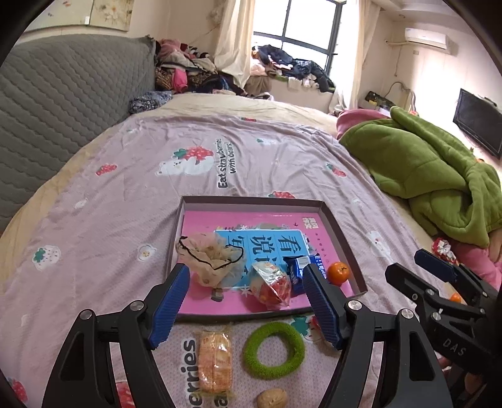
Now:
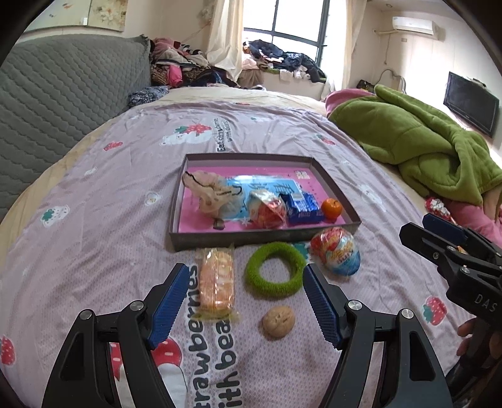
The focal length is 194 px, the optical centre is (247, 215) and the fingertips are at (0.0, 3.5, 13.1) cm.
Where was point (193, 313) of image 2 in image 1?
[193, 388]
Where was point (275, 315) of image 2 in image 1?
[269, 400]
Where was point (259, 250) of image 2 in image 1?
[259, 331]
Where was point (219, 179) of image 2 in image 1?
[218, 240]
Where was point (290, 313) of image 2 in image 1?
[283, 398]
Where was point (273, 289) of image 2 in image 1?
[269, 374]
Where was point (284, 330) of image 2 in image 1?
out of view
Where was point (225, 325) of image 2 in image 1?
[222, 400]
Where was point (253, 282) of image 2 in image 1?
[250, 366]
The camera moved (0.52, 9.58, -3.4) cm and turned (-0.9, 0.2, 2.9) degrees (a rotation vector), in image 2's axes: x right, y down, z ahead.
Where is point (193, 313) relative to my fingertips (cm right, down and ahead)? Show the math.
In image 1: (193, 388)
Lens distortion: too large to triangulate
Depth by eye ~ 18.9 cm
Right of the camera ~ -6.0 cm
Down from the camera ~ 10.9 cm
Offset = (right, down, depth) - fingertips = (-6.0, 10.9, 18.9) - (0.0, 3.5, 13.1) = (-6.0, 7.4, 5.8) cm
If I closed now, would that point be between the fingertips? no
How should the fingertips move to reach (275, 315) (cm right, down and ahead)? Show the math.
In image 1: (269, 400)
Lens distortion: too large to triangulate
Depth by eye ~ 17.3 cm
Right of the camera ~ 2.8 cm
Down from the camera ~ 9.9 cm
Offset = (right, down, depth) - fingertips = (2.8, 9.9, 17.3) - (0.0, 3.5, 13.1) = (2.8, 6.4, 4.2) cm
If I closed now, would that point be between the fingertips? no
